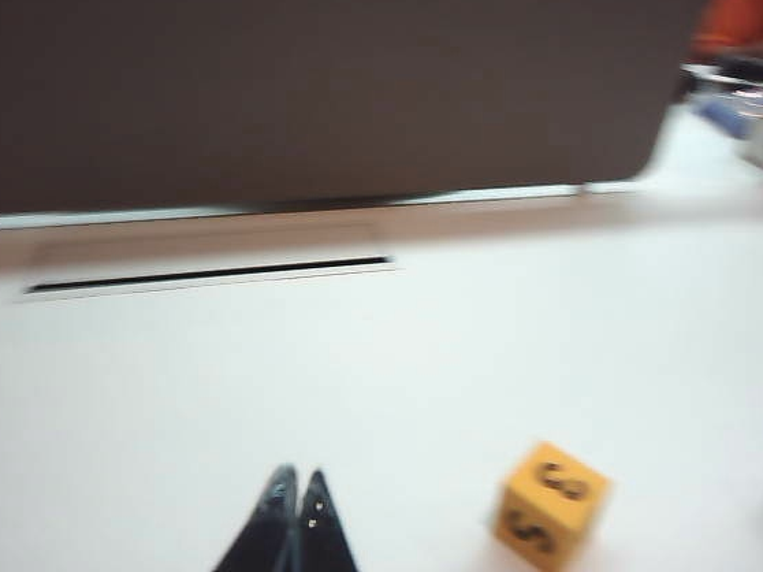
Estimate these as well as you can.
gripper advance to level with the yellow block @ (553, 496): 19.5 cm
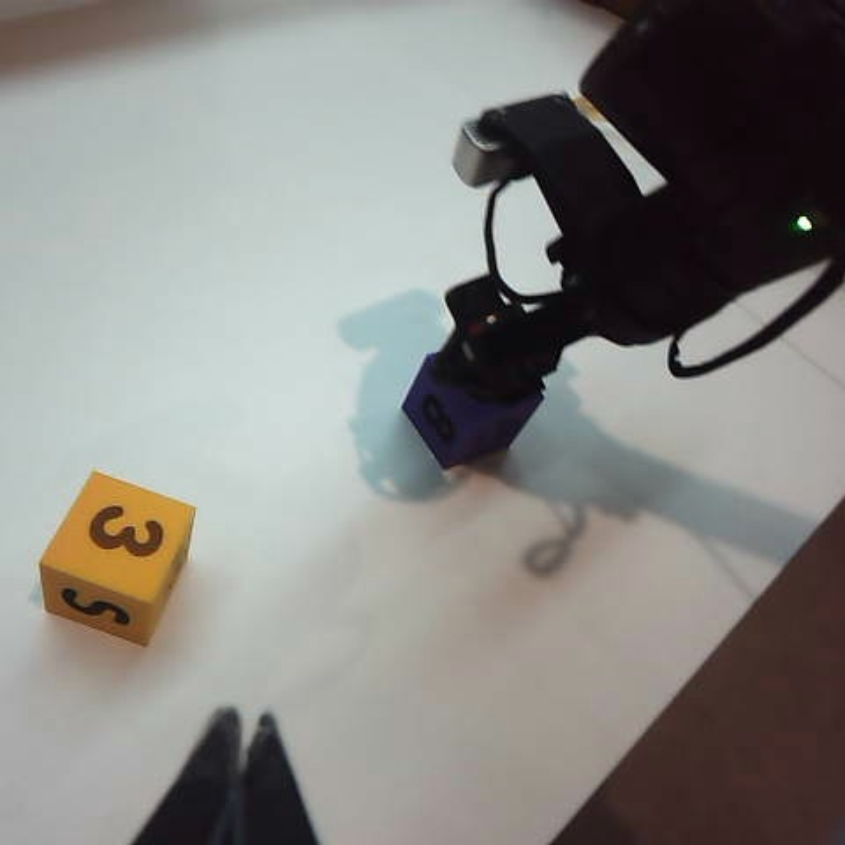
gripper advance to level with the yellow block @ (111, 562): 20.7 cm
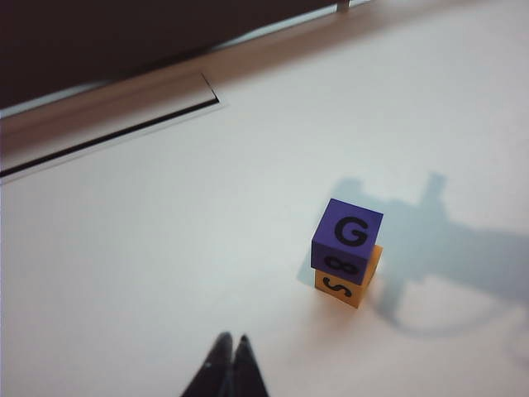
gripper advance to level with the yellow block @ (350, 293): 21.9 cm
